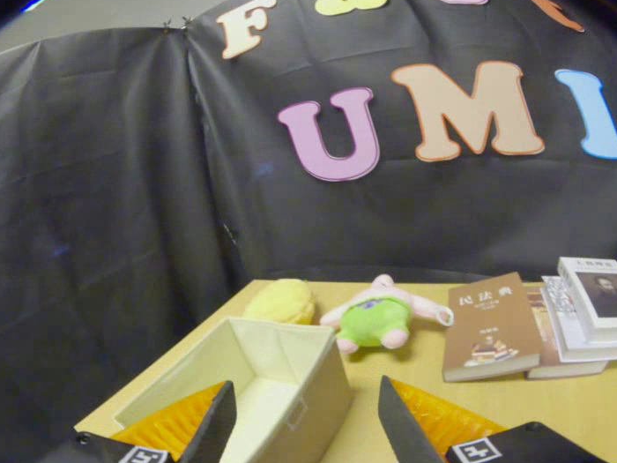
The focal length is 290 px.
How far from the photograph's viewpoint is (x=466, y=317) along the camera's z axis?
457mm

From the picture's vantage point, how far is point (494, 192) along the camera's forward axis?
0.650m

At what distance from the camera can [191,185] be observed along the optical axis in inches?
38.14

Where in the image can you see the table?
[584,408]

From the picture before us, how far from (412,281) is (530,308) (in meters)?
0.488

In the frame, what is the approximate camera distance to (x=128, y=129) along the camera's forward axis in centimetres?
78.4

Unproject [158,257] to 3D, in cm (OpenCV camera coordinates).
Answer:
(-49.6, 8.5, 86.4)

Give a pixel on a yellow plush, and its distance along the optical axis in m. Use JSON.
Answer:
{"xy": [279, 302], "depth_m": 0.603}

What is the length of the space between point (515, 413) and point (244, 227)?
1.023 m

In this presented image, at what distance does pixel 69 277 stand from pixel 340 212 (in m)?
0.850

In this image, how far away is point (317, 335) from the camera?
0.339 meters

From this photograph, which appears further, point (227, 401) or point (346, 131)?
point (346, 131)

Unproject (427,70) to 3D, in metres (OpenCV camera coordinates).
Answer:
(0.309, -0.514, 0.616)

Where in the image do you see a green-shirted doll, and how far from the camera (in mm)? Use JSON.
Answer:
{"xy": [385, 316], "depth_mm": 451}

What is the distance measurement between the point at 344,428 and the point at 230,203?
0.928 meters

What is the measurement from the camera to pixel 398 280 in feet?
2.898

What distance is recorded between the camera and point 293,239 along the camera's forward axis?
1.030 meters

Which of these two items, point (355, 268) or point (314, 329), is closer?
point (314, 329)

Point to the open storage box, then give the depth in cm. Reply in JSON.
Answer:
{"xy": [266, 403], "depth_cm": 39.1}

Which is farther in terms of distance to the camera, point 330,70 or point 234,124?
point 234,124

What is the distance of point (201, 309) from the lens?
998 mm
